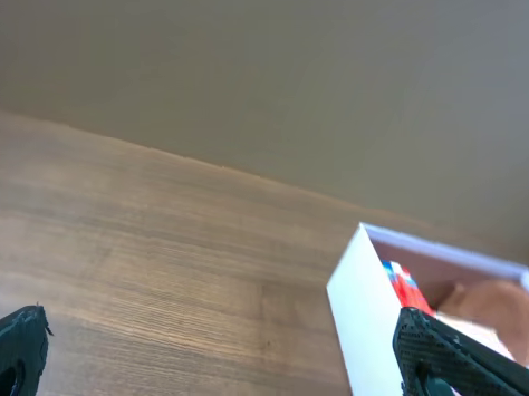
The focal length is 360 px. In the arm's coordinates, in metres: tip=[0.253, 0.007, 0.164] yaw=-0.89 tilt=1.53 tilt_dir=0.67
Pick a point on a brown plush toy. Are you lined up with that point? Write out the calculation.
Brown plush toy: at (496, 305)
Going straight down, the gripper lands: below the image
Gap right in the image ≈ 0.295 m
Gap up in the image ≈ 0.182 m
Image right, in the arm's axes = (cos(yaw), sin(yaw)) = (cos(-0.89), sin(-0.89)) = (0.629, -0.777)
Image up, in the arm's axes = (-sin(yaw), cos(yaw)) = (0.777, 0.629)
Move = gap right · image right + gap up · image up = 0.295 · (0.629, -0.777) + 0.182 · (0.777, 0.629) = (0.327, -0.115) m
Target = tip + move = (0.253, 0.007) + (0.327, -0.115) = (0.580, -0.108) m
Length of the move = √(0.327² + (-0.115)²) = 0.347 m
Lined up (within 0.02 m)? 0.347 ≥ 0.02, so no
